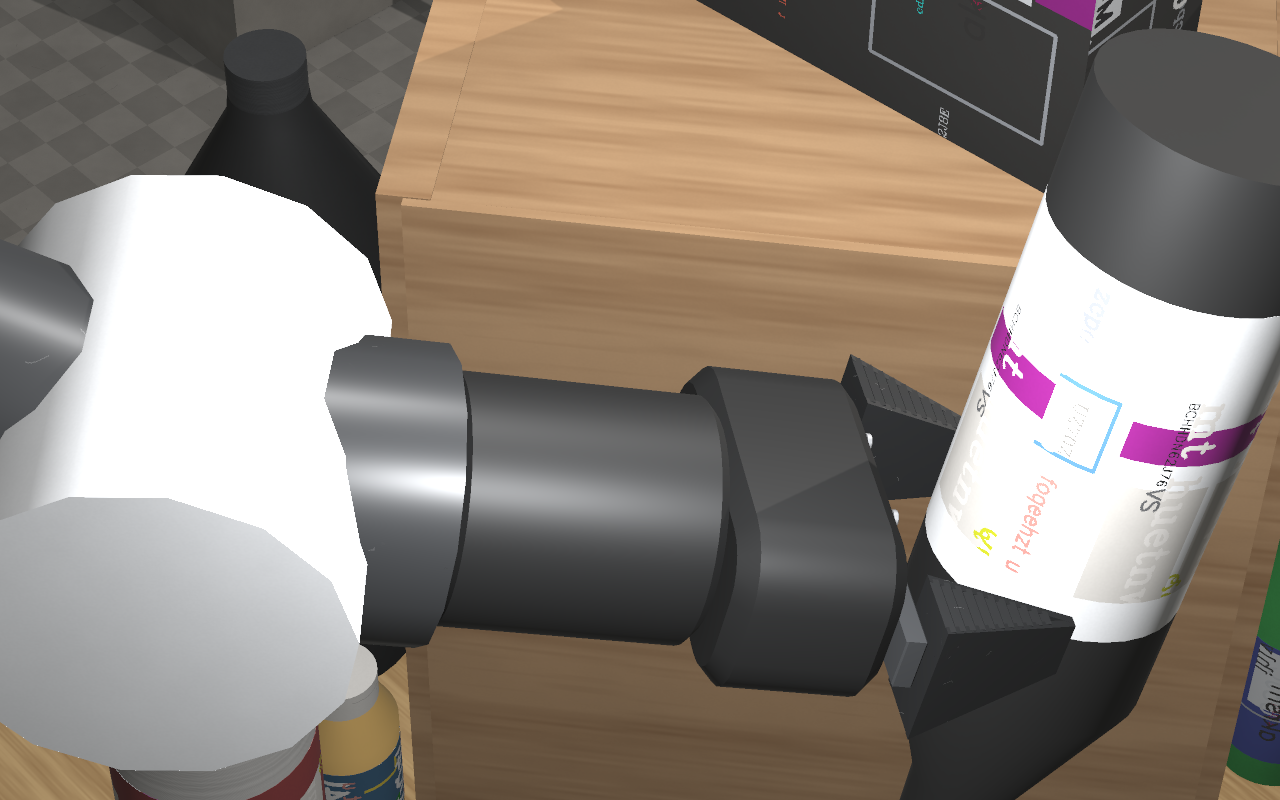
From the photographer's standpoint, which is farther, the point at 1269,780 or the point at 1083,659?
the point at 1269,780

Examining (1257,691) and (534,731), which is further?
(1257,691)

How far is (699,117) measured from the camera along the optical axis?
101.7cm

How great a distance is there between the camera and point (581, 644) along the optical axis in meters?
1.128

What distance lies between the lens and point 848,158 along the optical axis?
100.4 centimetres

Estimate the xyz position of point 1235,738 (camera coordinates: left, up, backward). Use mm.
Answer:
(-246, -140, -1270)

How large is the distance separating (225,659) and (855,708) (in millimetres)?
405

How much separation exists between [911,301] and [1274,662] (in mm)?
323

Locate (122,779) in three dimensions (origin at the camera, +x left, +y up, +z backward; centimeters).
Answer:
(18.3, -13.4, -108.8)

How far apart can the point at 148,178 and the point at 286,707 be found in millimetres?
145

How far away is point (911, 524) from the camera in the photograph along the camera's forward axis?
41.66 inches

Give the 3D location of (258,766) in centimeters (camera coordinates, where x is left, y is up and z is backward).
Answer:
(13.3, -12.8, -107.2)

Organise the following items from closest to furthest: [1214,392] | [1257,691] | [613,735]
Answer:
1. [1214,392]
2. [613,735]
3. [1257,691]

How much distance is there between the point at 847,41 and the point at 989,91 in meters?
0.058

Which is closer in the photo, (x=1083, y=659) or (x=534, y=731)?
(x=1083, y=659)

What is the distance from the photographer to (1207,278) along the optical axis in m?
0.776

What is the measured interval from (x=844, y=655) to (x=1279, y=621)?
0.439 meters

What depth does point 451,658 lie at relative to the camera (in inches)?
45.03

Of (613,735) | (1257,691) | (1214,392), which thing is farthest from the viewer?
(1257,691)

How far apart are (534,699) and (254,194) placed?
0.384 meters

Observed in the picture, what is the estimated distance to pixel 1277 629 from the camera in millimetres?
1214

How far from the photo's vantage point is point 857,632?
815mm

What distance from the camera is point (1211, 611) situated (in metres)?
1.068
